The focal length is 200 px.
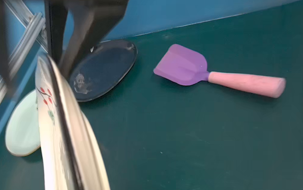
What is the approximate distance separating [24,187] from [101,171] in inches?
16.28

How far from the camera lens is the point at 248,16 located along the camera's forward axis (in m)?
0.465

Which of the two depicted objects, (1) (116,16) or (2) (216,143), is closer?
(1) (116,16)

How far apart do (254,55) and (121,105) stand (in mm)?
244

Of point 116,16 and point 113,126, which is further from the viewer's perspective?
point 113,126

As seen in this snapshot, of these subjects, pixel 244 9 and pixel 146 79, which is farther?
pixel 244 9

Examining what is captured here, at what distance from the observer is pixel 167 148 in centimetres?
34.3

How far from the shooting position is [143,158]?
0.343 metres

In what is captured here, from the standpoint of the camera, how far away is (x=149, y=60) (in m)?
0.473

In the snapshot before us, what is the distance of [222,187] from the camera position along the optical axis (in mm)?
291

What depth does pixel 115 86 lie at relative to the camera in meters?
0.459

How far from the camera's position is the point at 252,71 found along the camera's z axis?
38.6 centimetres

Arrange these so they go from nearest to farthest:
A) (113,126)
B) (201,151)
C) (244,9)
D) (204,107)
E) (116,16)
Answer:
(116,16)
(201,151)
(204,107)
(113,126)
(244,9)

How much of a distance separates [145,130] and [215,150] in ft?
0.385

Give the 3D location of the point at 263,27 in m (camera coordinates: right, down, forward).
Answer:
(0.188, -0.106, 0.437)

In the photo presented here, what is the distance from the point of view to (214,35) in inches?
18.03

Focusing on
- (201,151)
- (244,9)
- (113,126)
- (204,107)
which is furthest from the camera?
(244,9)

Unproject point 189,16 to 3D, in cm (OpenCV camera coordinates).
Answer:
(7.7, -16.2, 52.7)

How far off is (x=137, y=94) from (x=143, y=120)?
64 mm

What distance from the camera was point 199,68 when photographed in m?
0.409

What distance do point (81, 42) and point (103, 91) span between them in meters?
0.335

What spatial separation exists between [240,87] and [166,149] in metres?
0.144

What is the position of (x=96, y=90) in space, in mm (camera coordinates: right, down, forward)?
(-129, -8, 458)
